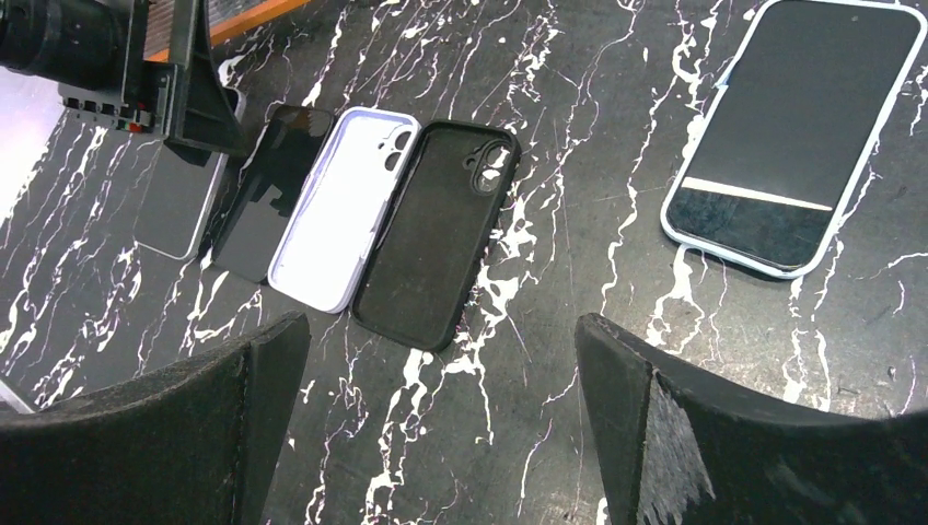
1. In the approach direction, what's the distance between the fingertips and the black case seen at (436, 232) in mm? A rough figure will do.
136 millimetres.
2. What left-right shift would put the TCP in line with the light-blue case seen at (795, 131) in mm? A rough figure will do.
Right by 177 millimetres.
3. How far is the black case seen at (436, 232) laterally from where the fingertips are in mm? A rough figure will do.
Left by 9 millimetres.
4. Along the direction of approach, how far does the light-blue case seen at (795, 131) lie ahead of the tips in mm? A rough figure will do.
121 millimetres.
